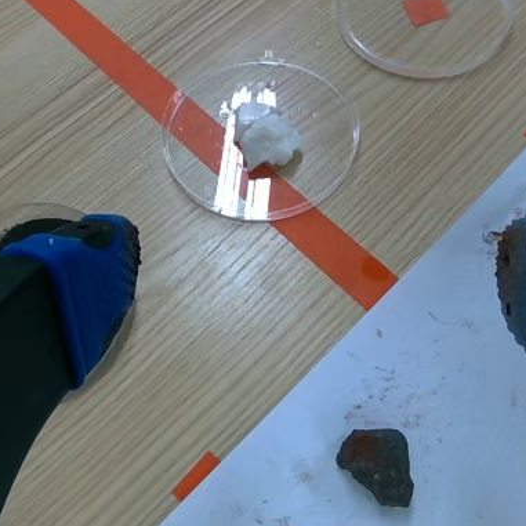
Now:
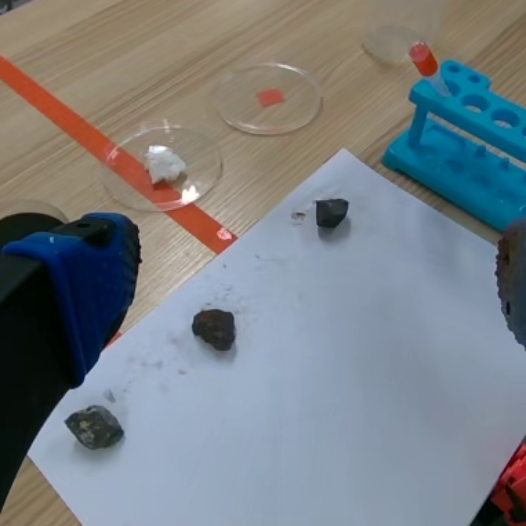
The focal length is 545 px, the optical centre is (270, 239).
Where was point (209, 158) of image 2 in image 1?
[335, 121]
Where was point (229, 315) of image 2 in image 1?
[401, 440]
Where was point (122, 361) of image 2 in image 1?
[221, 511]
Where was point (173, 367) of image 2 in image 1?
out of view
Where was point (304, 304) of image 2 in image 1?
[520, 413]
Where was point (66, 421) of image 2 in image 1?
out of view
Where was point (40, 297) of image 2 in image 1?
on the gripper
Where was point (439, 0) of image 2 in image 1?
out of view
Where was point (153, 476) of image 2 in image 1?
out of view
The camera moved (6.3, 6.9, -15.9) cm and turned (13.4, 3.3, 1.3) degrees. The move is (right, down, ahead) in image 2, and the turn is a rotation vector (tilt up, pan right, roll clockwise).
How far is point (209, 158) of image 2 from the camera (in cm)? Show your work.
In image 1: (335, 121)
Lens distortion: small
With the camera's turn undone = (335, 121) rotated by (-13.4, -3.3, -1.3) degrees = (301, 249)
Shift in x = 301 - 209 = 92 px
Pixels from centre = 301 - 270 = 31 px
Depth = (focal length × move right - pixels from centre × move ahead) / shift = (545 × 6.3 - 31 × (-15.9)) / 92 = (3433.5 - (-492.9)) / 92 = 3926.4 / 92 = 42.7 cm
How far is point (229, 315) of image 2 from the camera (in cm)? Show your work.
In image 1: (401, 440)
Lens distortion: small
With the camera's turn undone = (401, 440) rotated by (-13.4, -3.3, -1.3) degrees = (389, 594)
Shift in y = 594 - 315 = 279 px
Pixels from centre = 594 - 239 = 355 px
Depth = (focal length × move down - pixels from centre × move ahead) / shift = (545 × 6.9 - 355 × (-15.9)) / 279 = (3760.5 - (-5644.5)) / 279 = 9405 / 279 = 33.7 cm
